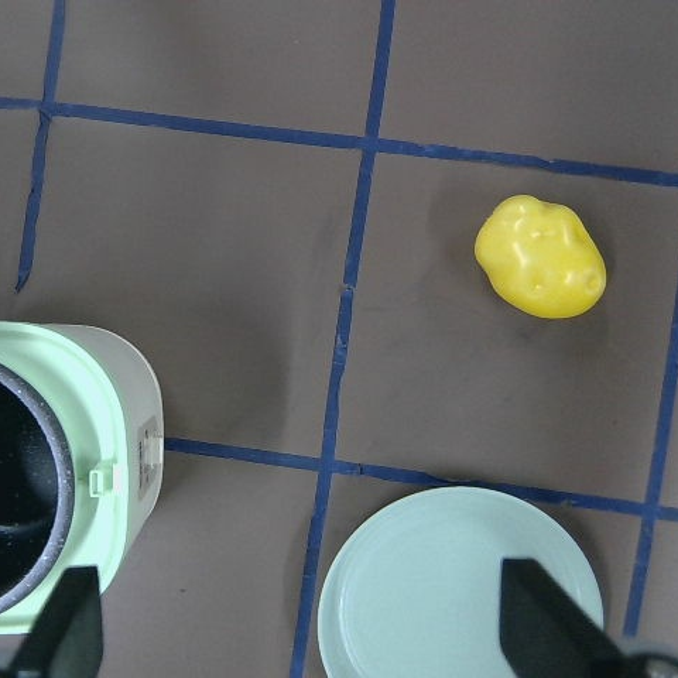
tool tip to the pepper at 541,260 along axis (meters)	0.28
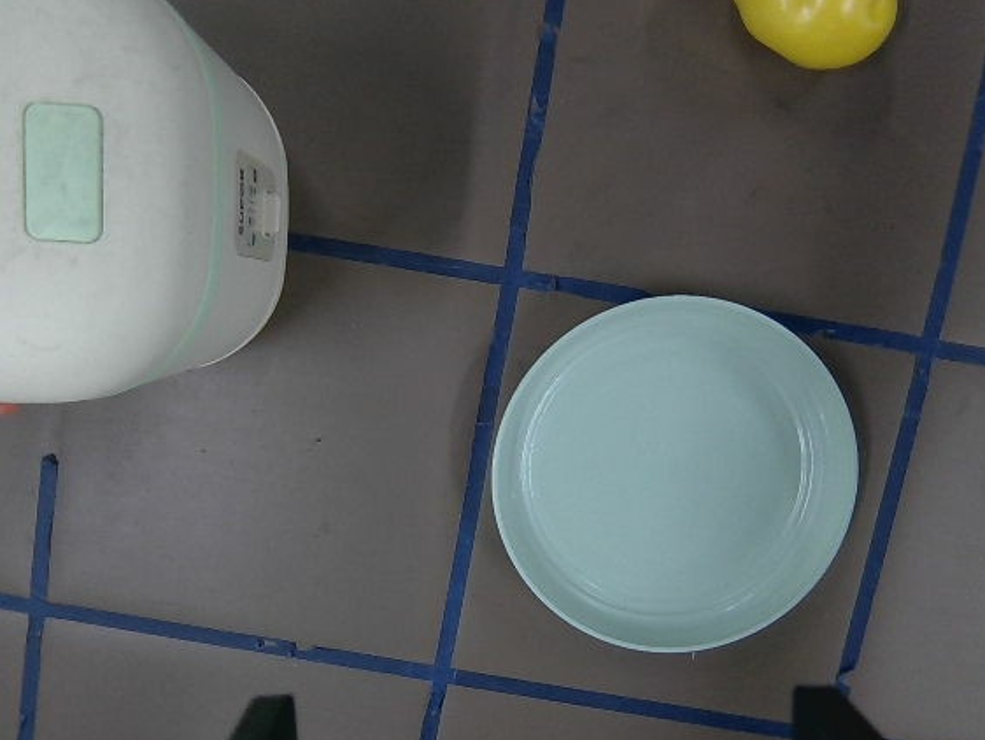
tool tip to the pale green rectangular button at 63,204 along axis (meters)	0.12
